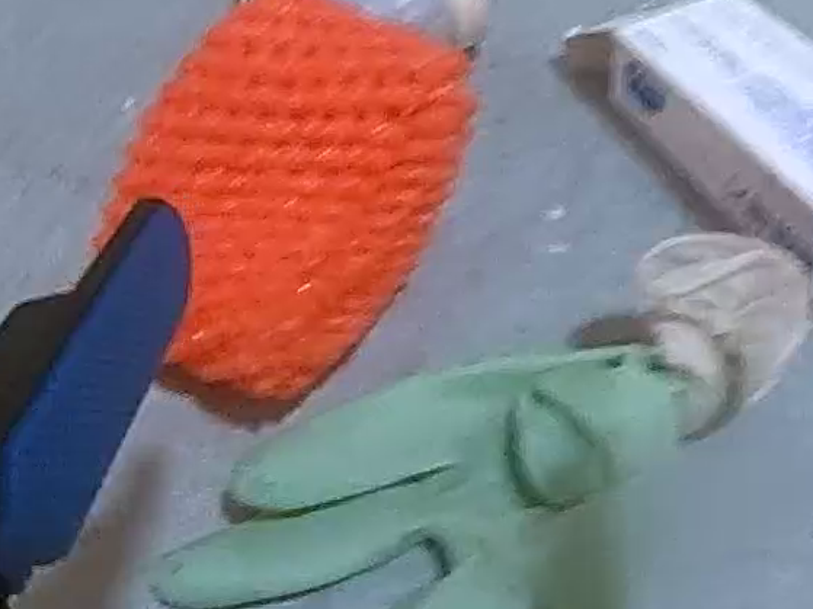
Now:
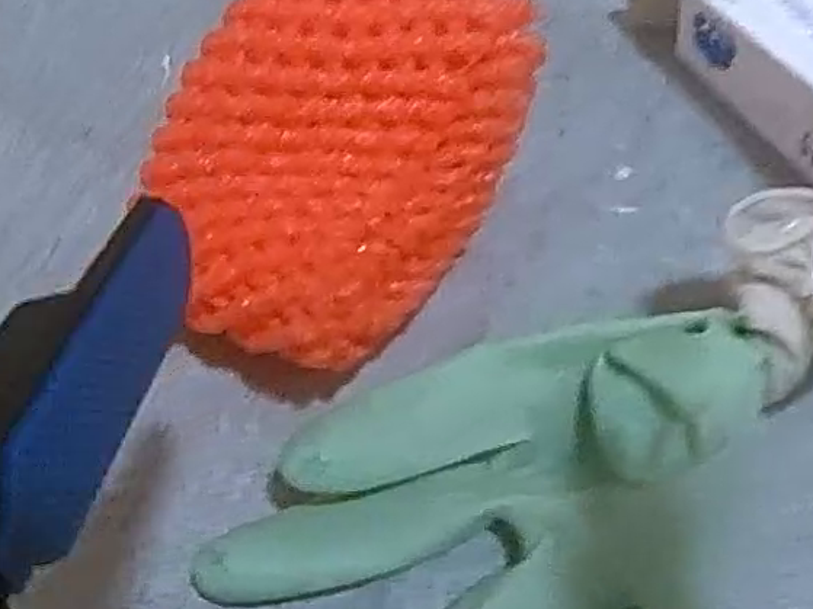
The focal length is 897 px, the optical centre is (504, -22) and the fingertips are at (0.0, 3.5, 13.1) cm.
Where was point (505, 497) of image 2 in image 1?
[436, 516]
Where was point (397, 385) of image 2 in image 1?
[338, 412]
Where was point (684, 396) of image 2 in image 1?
[599, 427]
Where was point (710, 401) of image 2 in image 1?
[622, 433]
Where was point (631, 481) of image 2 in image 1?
[552, 504]
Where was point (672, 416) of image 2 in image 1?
[591, 445]
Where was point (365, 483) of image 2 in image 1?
[308, 501]
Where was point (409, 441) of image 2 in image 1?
[348, 463]
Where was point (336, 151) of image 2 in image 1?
[282, 196]
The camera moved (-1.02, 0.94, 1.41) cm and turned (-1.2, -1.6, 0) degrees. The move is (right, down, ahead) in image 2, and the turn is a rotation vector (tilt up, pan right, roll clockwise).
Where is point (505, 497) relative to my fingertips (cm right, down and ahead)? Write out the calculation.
Same point in image 1: (436, 516)
Lens distortion: too large to triangulate
Estimated depth ~ 15.6 cm
Right of the camera ~ 0.0 cm
Down from the camera ~ 10.3 cm
Offset = (right, down, depth) - fingertips = (0.0, 10.3, 15.6) - (0.0, 3.5, 13.1) = (0.0, 6.8, 2.5) cm
Is that point where the fingertips would close? no
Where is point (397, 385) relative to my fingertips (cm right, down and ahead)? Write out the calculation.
Same point in image 1: (338, 412)
Lens distortion: too large to triangulate
Estimated depth ~ 16.7 cm
Right of the camera ~ -2.2 cm
Down from the camera ~ 8.2 cm
Offset = (right, down, depth) - fingertips = (-2.2, 8.2, 16.7) - (0.0, 3.5, 13.1) = (-2.2, 4.7, 3.6) cm
Is that point where the fingertips would close? no
